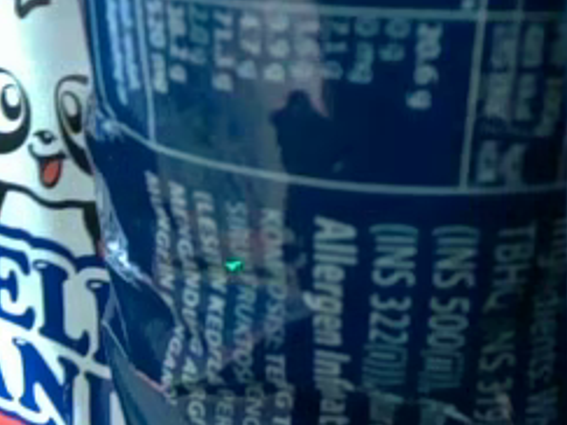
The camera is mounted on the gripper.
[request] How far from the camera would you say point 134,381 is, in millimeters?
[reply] Around 65 millimeters.
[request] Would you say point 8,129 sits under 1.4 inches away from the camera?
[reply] No.
